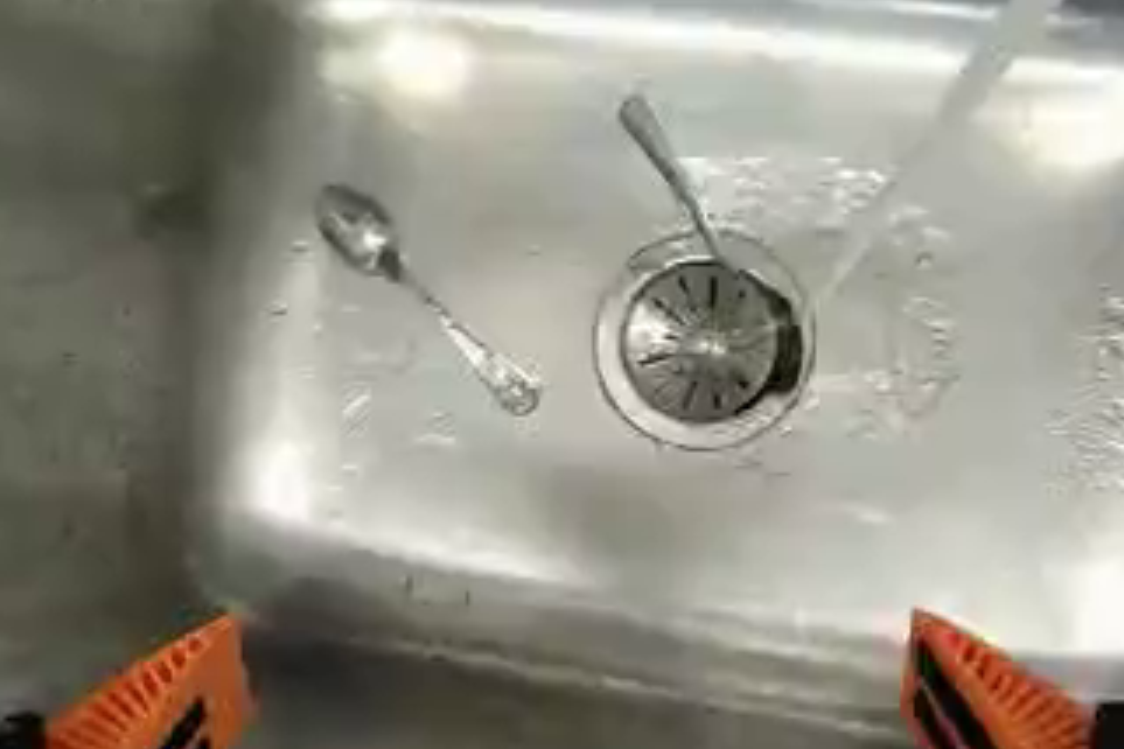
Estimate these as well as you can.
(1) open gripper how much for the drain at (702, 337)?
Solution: Somewhere near 10.8 cm.
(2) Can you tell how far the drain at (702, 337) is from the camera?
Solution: Estimated at 43.5 cm.
